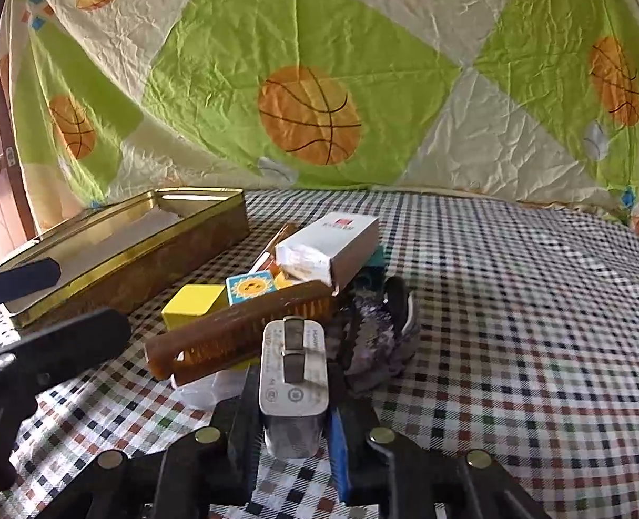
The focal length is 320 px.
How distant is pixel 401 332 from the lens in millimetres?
166

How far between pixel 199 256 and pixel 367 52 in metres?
0.364

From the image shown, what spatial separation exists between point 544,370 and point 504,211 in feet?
1.038

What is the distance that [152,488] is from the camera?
0.181 ft

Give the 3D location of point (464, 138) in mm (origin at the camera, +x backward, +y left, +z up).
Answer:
(-426, -218, 183)

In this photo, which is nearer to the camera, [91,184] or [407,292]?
[407,292]

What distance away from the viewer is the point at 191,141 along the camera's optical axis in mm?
517

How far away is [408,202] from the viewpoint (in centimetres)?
46.5

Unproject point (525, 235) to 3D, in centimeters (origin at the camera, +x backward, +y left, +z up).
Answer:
(-35.0, -26.2, 3.6)

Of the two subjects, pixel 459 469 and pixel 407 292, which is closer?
pixel 459 469

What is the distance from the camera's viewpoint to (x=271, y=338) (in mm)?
112

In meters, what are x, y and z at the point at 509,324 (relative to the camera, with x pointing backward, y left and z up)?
(-0.207, -0.143, -0.044)

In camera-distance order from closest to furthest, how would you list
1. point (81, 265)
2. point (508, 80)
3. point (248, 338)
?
point (248, 338)
point (81, 265)
point (508, 80)

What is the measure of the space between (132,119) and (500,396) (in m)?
0.680

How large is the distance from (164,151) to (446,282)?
0.529 meters

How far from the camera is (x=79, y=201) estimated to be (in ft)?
1.997

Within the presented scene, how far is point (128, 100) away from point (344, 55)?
409 millimetres

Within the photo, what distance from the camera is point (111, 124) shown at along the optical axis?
50.6 cm

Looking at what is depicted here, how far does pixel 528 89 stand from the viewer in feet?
1.198

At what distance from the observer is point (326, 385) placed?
0.095 meters

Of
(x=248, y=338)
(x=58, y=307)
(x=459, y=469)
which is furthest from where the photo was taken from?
(x=58, y=307)

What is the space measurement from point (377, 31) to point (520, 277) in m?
0.375

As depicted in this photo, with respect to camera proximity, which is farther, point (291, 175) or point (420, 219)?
point (291, 175)
